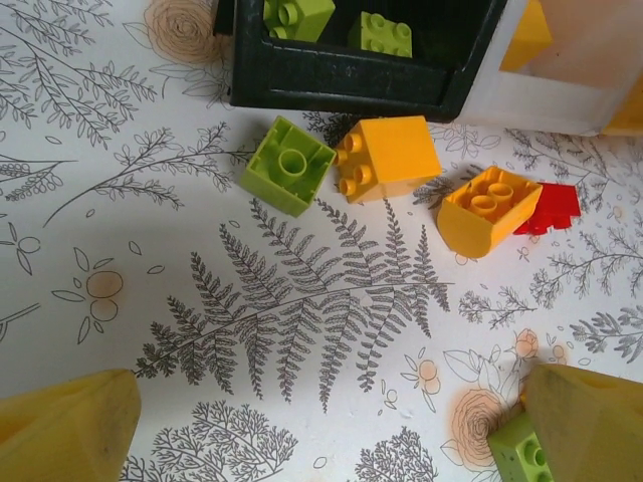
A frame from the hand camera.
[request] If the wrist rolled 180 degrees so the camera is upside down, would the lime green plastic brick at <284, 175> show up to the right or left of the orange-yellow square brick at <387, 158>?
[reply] Right
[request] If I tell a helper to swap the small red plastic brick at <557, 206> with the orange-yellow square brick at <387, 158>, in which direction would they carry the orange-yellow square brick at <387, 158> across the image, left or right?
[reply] Right
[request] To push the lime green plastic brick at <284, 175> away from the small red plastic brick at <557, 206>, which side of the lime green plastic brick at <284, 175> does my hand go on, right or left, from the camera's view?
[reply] Right
